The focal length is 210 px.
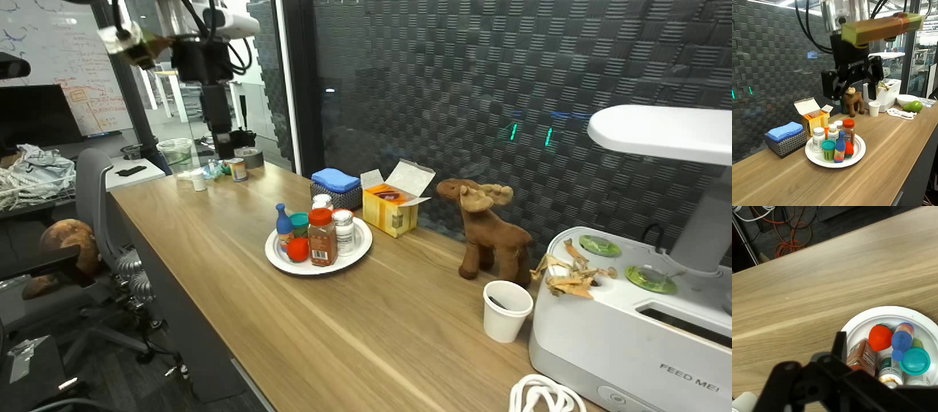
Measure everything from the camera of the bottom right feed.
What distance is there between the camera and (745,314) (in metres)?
0.47

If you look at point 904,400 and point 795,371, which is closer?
point 904,400

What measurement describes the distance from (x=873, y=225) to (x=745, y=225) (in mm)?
1537

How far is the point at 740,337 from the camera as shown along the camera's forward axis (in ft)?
1.61

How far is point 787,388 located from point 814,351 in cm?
35.8

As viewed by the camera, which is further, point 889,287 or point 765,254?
point 765,254

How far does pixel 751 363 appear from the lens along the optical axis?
504mm

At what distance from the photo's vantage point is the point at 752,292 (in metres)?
0.45

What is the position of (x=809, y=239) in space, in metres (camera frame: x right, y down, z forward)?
(-0.176, -0.496, 1.530)

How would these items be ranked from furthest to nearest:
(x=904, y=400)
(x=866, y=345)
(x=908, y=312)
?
(x=866, y=345) > (x=908, y=312) > (x=904, y=400)

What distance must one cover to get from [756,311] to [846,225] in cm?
114.7

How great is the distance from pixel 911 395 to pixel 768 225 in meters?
1.69

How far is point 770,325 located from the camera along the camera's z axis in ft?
1.51

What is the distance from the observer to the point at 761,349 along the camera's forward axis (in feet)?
1.59

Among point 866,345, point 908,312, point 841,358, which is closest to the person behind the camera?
point 841,358

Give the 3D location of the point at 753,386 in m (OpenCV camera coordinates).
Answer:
(-0.190, 0.184, 0.526)

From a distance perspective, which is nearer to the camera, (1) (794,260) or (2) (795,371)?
(2) (795,371)

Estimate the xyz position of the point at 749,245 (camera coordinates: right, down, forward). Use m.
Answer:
(-0.619, -0.471, 1.658)

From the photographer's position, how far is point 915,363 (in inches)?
13.12

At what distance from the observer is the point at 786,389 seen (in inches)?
3.73

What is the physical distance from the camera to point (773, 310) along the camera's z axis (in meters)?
0.45

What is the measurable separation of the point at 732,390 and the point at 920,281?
1.655 feet

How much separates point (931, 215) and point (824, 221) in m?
1.25
